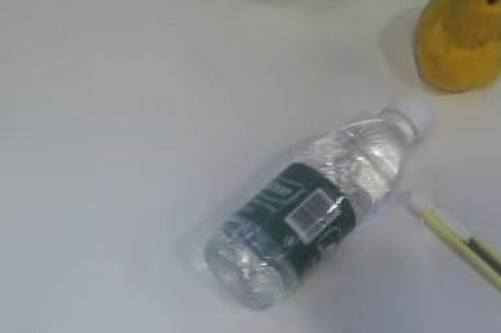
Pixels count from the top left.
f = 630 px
To move the view from the cap at (412, 113) over to the bottle at (269, 244), should the frame pan right or left? Return JSON. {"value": "left"}
Would 'it's to the right of the cap at (412, 113)' be a correct hint for locating the bottle at (269, 244) in this photo? Return JSON. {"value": "no"}
After spinning the image a half circle, would the yellow pear lie left or right of centre? Return JSON. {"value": "left"}
Sliding a ruler held flat across the picture from its top edge downward, which of the bottle at (269, 244) or the yellow pear does the ruler reach first? Return JSON. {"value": "the yellow pear"}
Cutting the print down the middle and keeping only the left piece, would you still have most of the yellow pear? Return JSON. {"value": "no"}
In top-left-origin pixel coordinates, would checking whether the y of the bottle at (269, 244) is below the y of the yellow pear numerically return true? Return JSON. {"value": "no"}
